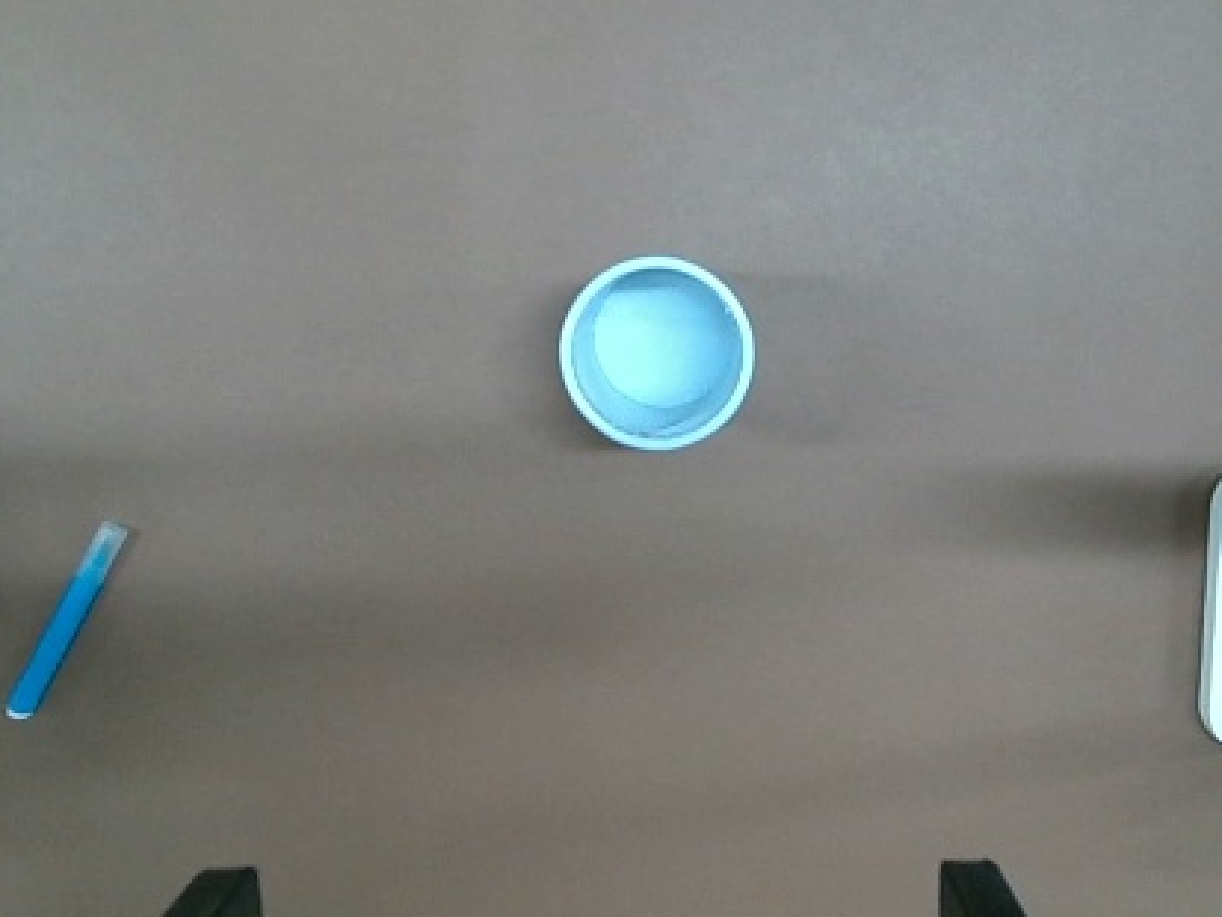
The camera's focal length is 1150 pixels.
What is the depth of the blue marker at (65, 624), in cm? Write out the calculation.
True size ≈ 12.9 cm
Edges: (17, 717), (117, 526)
Size in the image = √((117 - 17)² + (717 - 526)²) = 216 px
Distance = focal length × true size / size in the image = 1150 × 12.9 / 216 = 68.7 cm
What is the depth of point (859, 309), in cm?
62.2
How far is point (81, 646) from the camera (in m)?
0.667
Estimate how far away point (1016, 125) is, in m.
0.603
